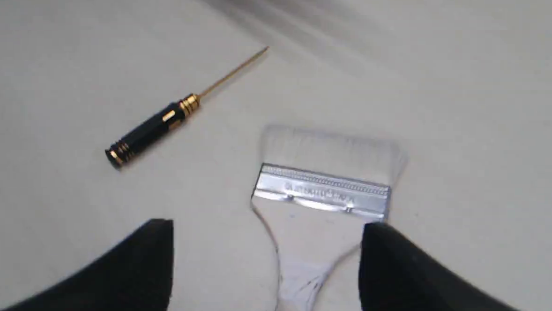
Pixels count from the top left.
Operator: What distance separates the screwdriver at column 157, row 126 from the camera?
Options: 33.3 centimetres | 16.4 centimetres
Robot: 33.3 centimetres
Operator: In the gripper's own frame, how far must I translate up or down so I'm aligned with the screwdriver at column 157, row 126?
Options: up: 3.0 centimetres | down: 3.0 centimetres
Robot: down: 3.0 centimetres
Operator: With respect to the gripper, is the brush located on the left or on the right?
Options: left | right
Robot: right
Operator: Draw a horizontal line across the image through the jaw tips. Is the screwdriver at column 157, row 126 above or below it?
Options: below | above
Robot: above
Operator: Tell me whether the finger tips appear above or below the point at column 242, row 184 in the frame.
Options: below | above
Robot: below
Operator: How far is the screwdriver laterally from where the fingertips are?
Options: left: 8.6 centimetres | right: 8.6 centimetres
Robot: left: 8.6 centimetres
